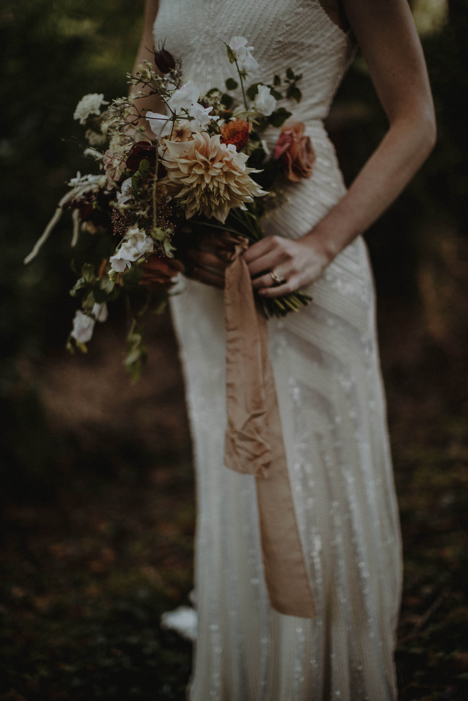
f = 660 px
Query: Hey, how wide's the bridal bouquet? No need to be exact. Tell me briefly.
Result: 0.50 m wide.
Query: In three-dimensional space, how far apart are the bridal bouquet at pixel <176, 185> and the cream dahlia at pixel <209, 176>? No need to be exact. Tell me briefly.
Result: Straight line: 0.07 m.
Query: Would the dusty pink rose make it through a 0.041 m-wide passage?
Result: no
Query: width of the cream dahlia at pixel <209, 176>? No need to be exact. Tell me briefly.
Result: Best guess: 0.15 m.
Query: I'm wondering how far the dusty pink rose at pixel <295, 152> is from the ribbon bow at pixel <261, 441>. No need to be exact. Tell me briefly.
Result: Just about 0.53 m.
